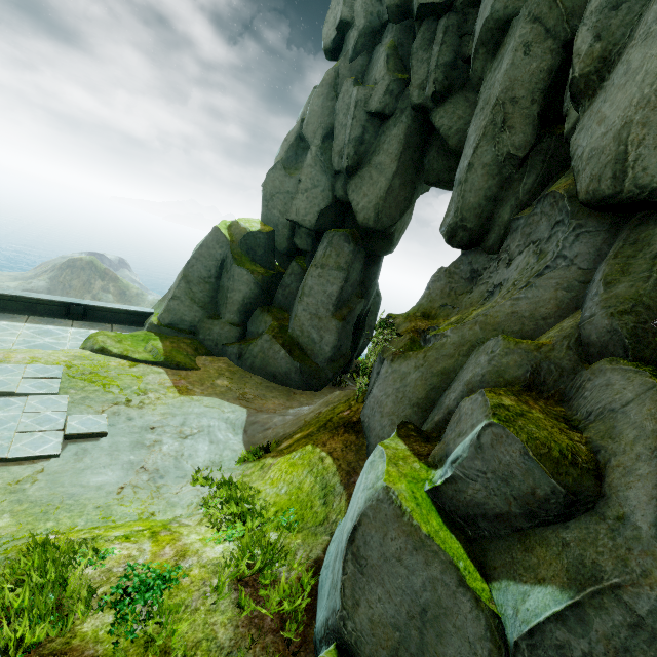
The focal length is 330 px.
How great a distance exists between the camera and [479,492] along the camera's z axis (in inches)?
126

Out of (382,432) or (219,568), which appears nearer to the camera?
(219,568)

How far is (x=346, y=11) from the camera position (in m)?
13.0

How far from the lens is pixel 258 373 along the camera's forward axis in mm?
13594

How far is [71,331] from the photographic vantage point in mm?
13891

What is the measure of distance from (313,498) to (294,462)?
0.95 metres

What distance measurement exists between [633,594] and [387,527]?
1.79 metres

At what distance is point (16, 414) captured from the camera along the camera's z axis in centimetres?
739

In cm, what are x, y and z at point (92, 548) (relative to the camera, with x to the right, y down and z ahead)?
(-313, 292, 436)

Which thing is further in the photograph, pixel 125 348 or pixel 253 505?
pixel 125 348

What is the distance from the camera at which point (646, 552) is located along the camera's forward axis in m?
2.15

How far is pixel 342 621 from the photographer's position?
3.27 m

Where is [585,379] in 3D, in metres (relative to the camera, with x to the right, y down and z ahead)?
(2.94, 0.58, 3.75)

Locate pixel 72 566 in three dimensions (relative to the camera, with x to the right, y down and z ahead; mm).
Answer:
(-3137, 2911, 4023)

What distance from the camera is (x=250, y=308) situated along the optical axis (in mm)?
15383

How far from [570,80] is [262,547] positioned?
9.08 metres

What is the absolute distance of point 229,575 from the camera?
14.2 feet

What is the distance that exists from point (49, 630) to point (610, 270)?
741cm

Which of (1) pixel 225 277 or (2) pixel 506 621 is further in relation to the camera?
(1) pixel 225 277

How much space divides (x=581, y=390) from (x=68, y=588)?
615cm

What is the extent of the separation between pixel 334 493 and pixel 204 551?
7.01 ft

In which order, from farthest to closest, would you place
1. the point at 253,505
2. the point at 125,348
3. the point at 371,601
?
1. the point at 125,348
2. the point at 253,505
3. the point at 371,601

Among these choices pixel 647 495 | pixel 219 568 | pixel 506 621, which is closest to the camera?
pixel 647 495
